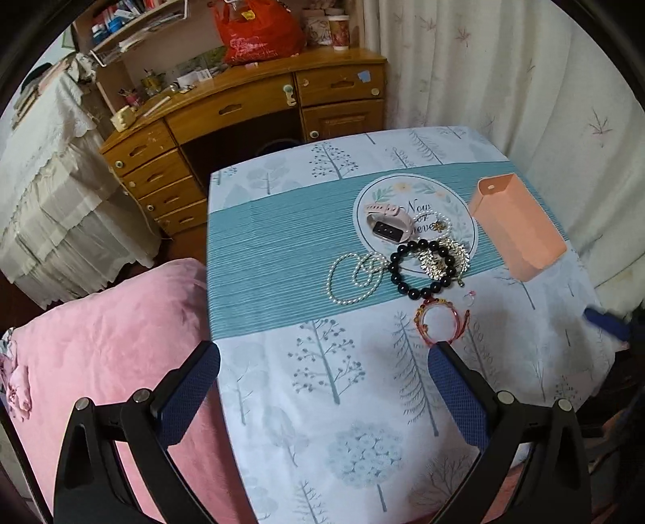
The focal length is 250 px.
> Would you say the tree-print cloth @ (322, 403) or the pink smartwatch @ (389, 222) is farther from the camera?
The pink smartwatch is the more distant one.
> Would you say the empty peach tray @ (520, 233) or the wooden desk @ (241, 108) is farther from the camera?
The wooden desk is the more distant one.
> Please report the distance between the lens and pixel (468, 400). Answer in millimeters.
I'd say 69 mm.
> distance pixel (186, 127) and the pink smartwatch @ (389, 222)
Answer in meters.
Straight line: 0.846 m.
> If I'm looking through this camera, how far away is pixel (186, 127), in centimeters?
It's roughly 70.8 cm from the lens.
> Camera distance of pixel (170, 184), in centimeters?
Pixel (170, 184) sits about 89.4 cm away.
